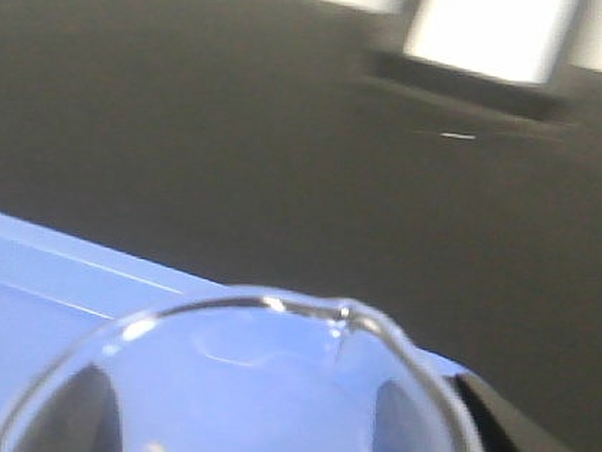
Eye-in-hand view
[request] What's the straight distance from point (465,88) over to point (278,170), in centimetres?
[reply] 16.2 centimetres.
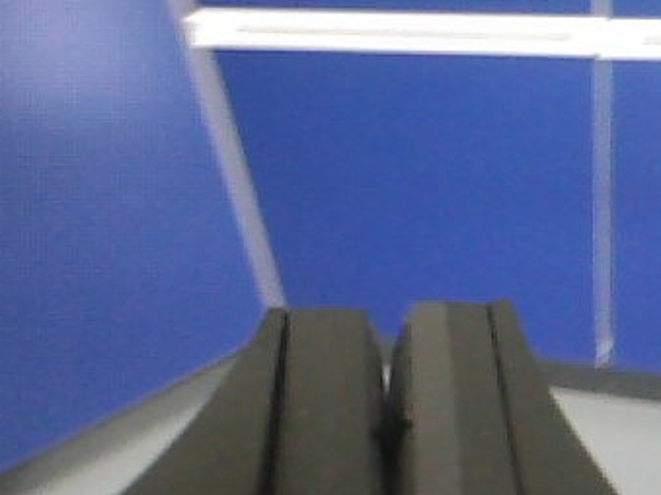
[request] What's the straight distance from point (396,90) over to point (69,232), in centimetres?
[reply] 36.1 centimetres.
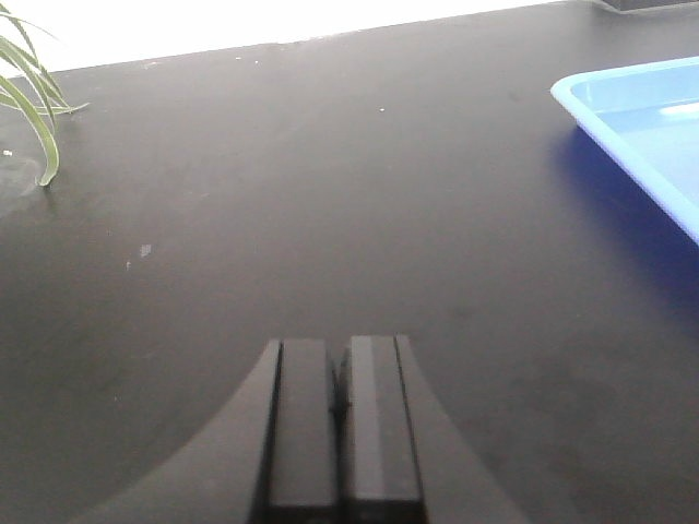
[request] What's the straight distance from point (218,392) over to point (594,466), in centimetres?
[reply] 17.5 centimetres.
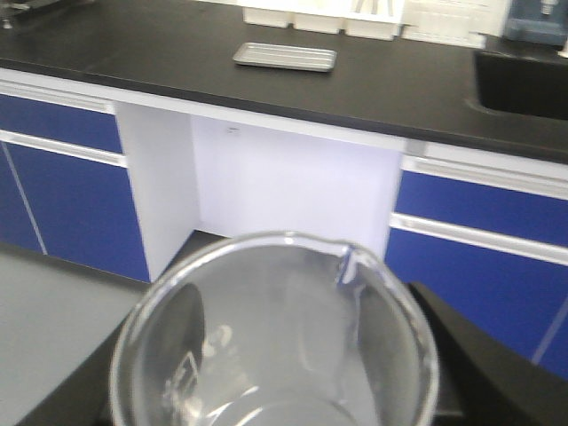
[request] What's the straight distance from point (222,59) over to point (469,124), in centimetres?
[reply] 59.0 centimetres.
